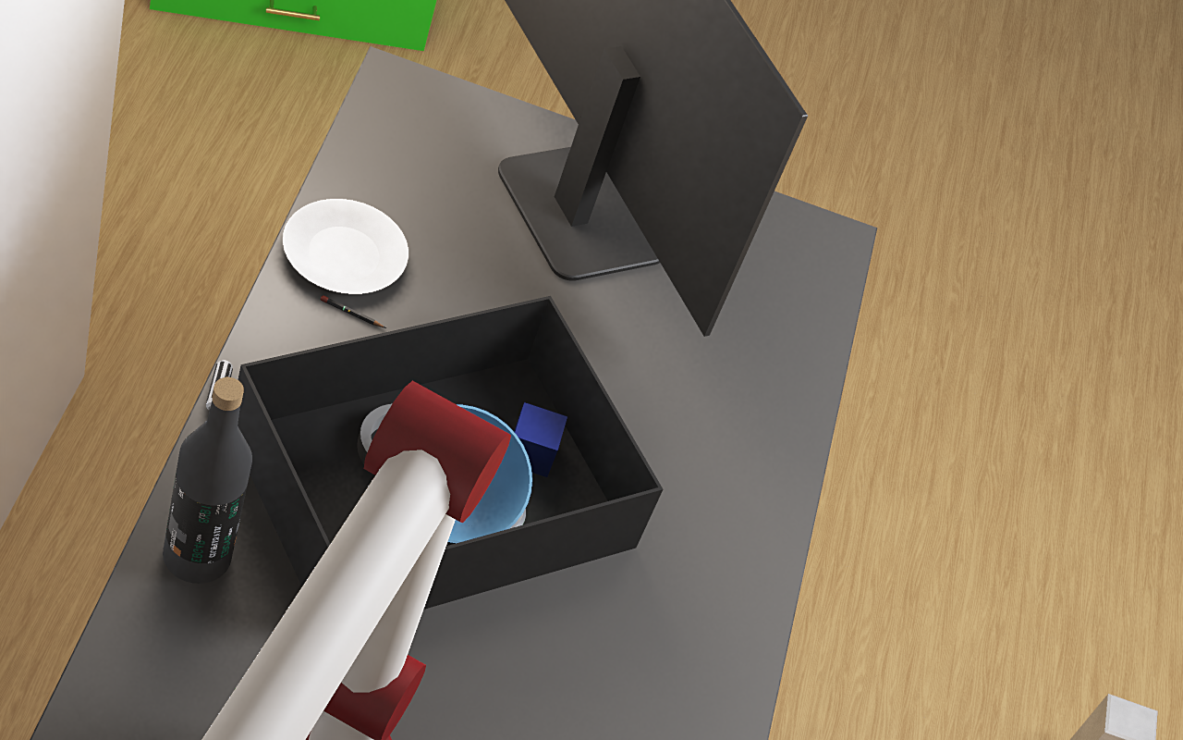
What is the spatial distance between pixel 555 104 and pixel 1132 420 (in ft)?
4.336

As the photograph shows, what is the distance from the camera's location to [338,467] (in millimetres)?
2511

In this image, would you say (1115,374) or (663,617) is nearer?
(663,617)

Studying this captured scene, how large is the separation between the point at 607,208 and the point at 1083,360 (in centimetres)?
174.0

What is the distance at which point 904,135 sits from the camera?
15.131ft

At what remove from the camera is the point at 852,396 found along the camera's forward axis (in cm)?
409.5

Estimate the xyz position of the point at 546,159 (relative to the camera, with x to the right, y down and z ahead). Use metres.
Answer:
(-0.061, -0.285, 2.910)

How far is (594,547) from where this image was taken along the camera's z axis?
8.184ft

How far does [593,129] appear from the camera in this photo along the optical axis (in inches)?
107.60

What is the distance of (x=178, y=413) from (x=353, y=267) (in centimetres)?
107.4

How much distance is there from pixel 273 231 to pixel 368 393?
147.8cm

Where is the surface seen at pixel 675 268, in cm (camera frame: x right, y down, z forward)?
(10.4, -12.6, 267.2)

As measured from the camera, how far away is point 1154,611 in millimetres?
3942

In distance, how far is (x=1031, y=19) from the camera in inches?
196.17

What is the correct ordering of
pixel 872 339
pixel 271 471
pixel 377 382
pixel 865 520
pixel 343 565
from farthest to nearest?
pixel 872 339 → pixel 865 520 → pixel 377 382 → pixel 271 471 → pixel 343 565

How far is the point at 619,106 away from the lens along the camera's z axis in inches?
105.56

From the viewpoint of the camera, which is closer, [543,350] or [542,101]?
[543,350]
